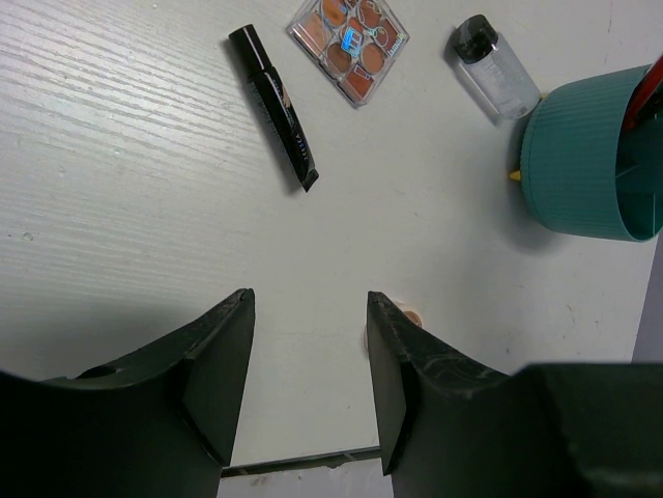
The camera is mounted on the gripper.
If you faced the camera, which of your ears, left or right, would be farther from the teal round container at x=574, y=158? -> right
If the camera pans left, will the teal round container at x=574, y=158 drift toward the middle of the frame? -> no
